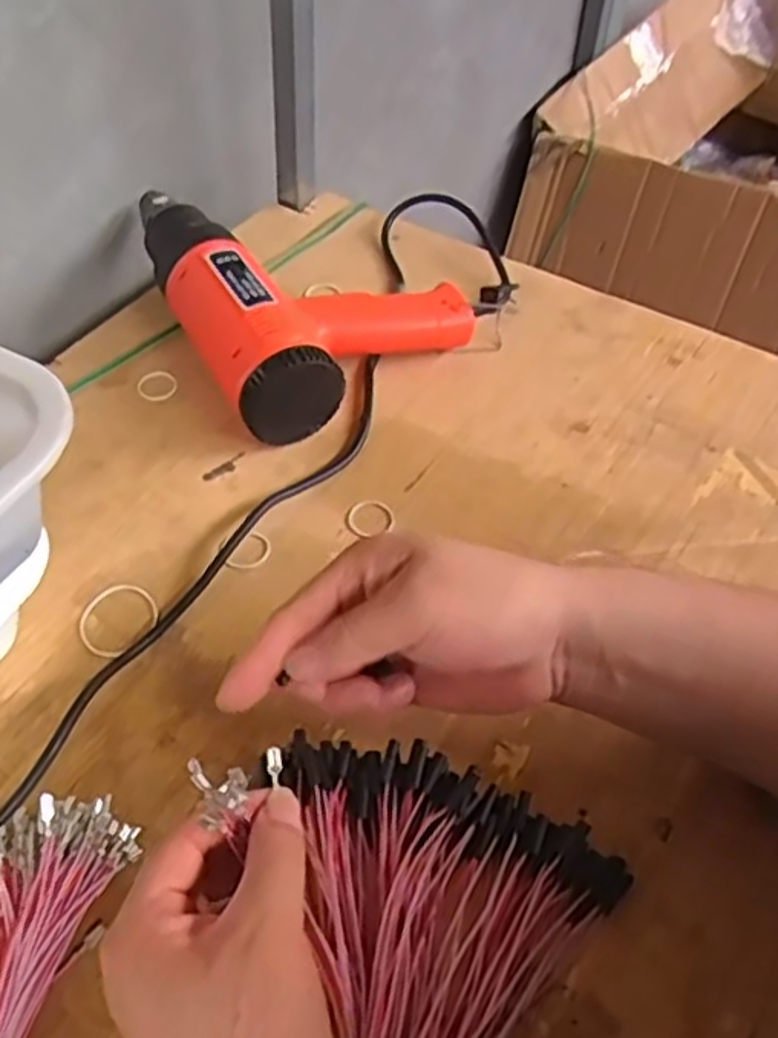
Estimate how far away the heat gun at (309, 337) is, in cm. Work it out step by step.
Endpoints: (141, 221), (476, 325)
Actual size ≈ 25.8 cm
Apparent size = √((476 - 141)² + (325 - 221)²) = 351 px
Focal length ≈ 870 px
Distance from the camera = focal length × actual size / apparent size = 870 × 25.8 / 351 = 63.9 cm
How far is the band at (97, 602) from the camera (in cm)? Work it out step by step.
Endpoints: (83, 647), (148, 591)
Actual size ≈ 4.9 cm
Apparent size = √((148 - 83)² + (647 - 591)²) = 86 px
Distance from the camera = focal length × actual size / apparent size = 870 × 4.9 / 86 = 49.6 cm
